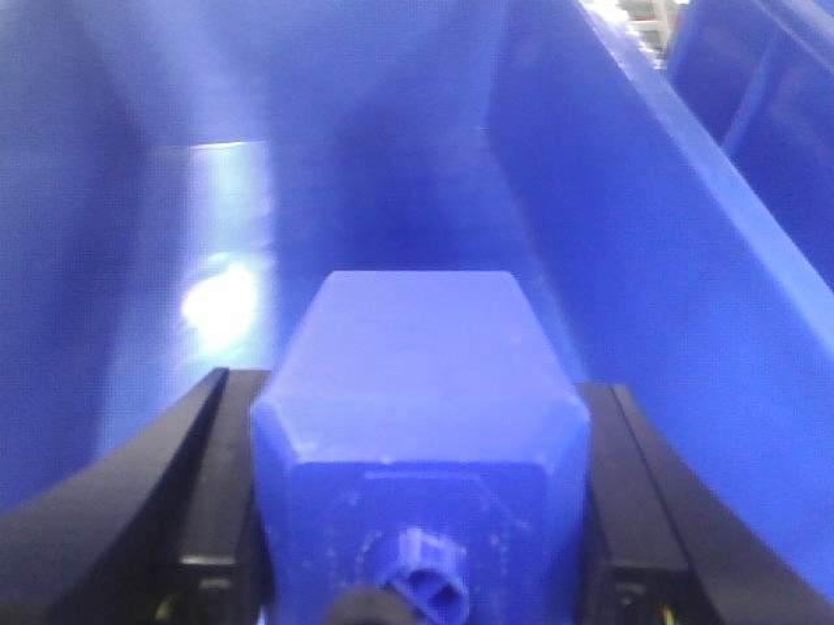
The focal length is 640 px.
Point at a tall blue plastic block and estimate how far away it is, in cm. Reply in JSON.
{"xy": [421, 417], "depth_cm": 7.9}
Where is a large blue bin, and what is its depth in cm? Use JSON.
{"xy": [206, 155], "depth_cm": 53.0}
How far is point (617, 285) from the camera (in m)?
0.354
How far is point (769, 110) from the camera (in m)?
0.413
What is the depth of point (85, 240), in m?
0.422
